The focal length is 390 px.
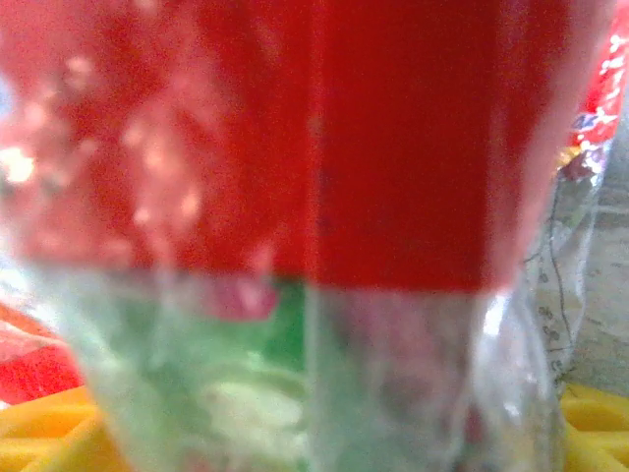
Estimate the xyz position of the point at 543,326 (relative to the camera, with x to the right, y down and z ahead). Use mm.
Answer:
(44, 18, 75)

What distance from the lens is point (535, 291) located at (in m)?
0.07

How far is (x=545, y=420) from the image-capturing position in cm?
6.3

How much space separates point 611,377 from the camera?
7.2 cm

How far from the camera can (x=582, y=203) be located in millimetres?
61

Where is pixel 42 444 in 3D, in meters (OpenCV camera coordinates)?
(-0.042, 0.032, 0.058)

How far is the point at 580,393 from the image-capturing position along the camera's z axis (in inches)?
2.83

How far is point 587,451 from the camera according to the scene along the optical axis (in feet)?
0.18

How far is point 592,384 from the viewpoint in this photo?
74mm

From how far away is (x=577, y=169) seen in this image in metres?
0.06

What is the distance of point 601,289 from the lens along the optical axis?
2.57 inches

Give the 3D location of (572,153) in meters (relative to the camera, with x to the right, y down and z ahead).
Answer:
(0.040, -0.013, 0.059)
